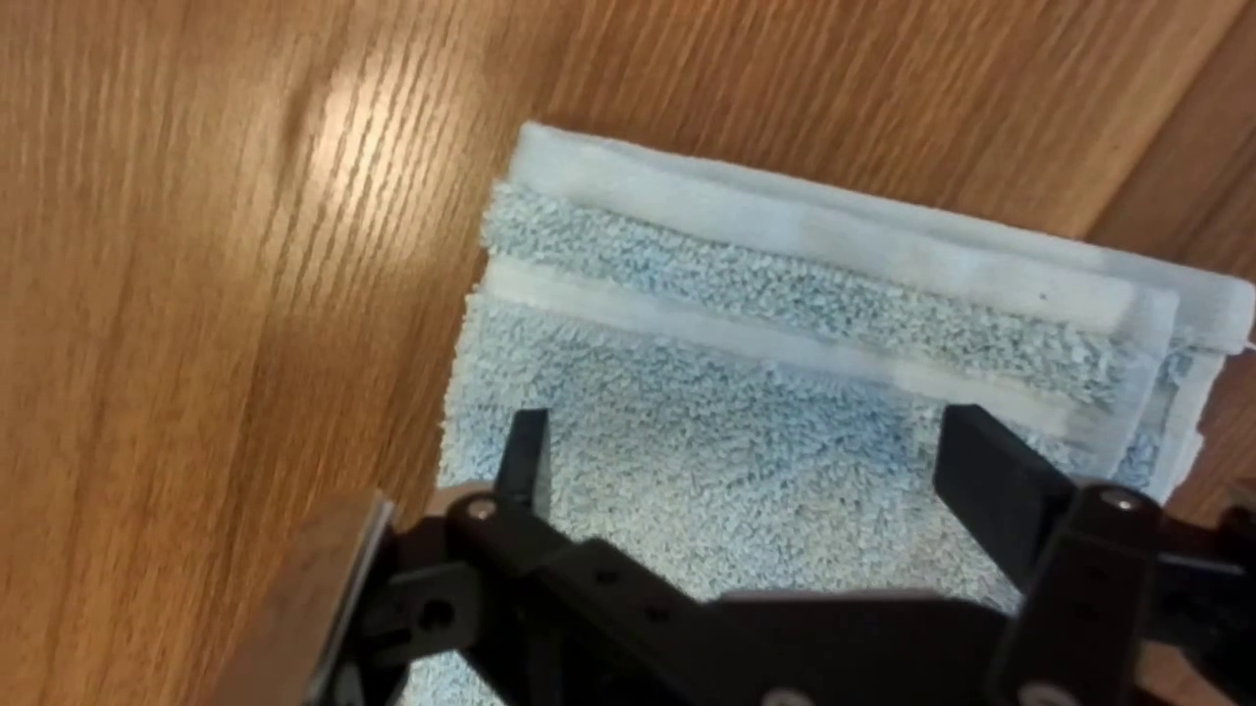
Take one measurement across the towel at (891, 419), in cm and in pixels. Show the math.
Physical span ≈ 18.6 cm
Edge pixels: (463, 326), (1179, 482)
Span in the image = √((1179 − 463)² + (482 − 326)²) = 733 px
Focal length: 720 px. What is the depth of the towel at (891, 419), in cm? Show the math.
Depth = focal length × physical span ÷ span in the image = 720 × 18.6 ÷ 733 = 18.3 cm
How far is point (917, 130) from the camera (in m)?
0.160
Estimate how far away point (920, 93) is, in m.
0.157
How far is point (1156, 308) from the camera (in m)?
0.167
